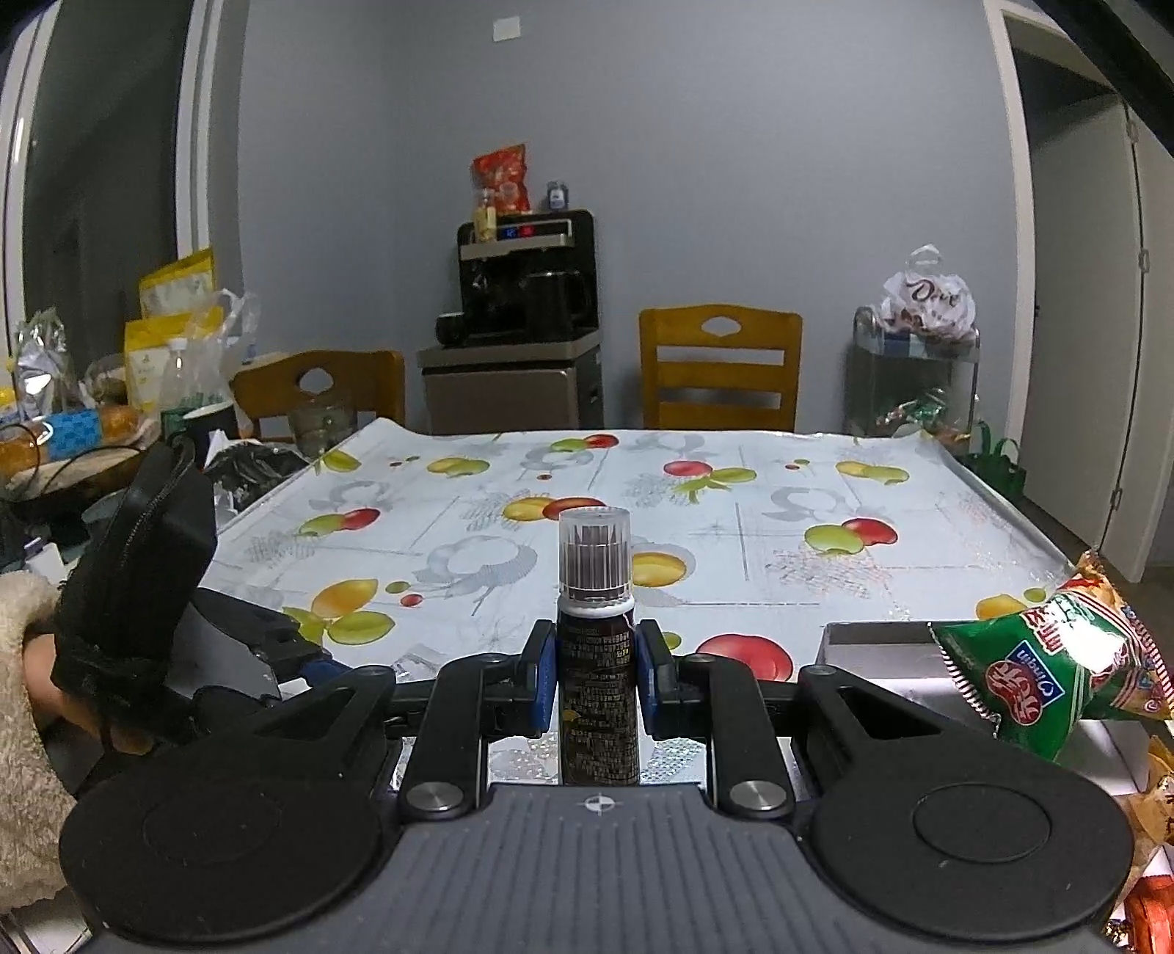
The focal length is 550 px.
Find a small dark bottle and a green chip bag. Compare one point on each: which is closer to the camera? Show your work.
Small dark bottle: at (596, 646), depth ≈ 11.8 cm
Green chip bag: at (1043, 661), depth ≈ 17.9 cm
Depths: 11.8 < 17.9
Answer: small dark bottle
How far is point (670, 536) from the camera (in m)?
0.48
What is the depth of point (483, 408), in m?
1.31
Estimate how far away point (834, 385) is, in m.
1.48
